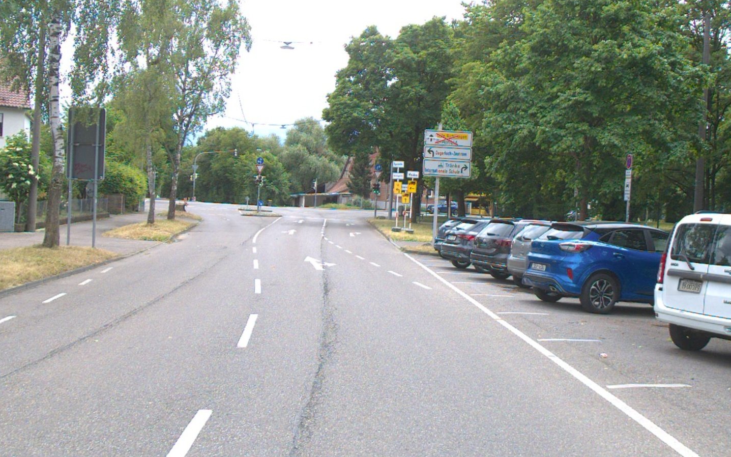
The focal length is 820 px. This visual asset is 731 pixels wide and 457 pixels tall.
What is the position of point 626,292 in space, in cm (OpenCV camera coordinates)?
(445, 104, 1398)

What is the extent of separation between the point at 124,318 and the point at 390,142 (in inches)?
1731

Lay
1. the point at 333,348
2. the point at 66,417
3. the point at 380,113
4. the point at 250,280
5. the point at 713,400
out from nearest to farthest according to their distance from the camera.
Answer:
the point at 66,417
the point at 713,400
the point at 333,348
the point at 250,280
the point at 380,113

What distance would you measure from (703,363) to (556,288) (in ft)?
16.6

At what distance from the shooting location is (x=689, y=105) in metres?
27.4

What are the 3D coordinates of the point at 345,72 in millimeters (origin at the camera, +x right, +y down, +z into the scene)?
(-1464, -10650, 58754)

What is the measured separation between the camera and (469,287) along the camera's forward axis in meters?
16.6

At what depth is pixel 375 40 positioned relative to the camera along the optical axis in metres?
56.2

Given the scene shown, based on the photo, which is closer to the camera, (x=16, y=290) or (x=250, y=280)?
(x=16, y=290)

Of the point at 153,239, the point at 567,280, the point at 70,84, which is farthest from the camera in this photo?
the point at 153,239

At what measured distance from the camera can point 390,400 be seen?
22.9 feet

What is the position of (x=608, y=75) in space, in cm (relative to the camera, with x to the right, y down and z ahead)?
(907, -546, 3055)

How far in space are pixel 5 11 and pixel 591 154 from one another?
1852cm

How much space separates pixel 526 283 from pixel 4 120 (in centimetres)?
4392

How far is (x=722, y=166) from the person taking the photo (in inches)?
1402

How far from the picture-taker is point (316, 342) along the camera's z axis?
32.0ft

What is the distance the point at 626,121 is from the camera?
26.2 metres

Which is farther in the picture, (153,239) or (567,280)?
(153,239)

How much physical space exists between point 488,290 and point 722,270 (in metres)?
6.96

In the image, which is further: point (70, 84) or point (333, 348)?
point (70, 84)

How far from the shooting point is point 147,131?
37.1 metres

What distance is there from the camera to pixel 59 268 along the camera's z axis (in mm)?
18872

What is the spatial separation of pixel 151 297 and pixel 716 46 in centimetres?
2979
